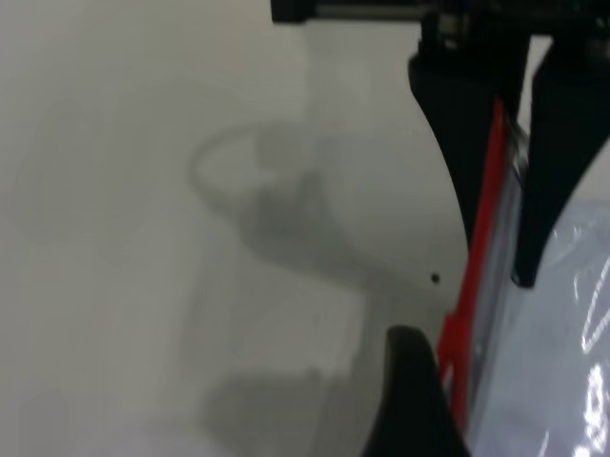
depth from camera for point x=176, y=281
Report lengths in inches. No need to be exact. 11in
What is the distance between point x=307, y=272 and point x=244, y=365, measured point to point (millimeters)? 53mm
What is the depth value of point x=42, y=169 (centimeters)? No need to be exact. 30cm
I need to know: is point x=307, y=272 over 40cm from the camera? no
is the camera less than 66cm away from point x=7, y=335 yes
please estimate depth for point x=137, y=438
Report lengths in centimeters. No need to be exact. 26cm
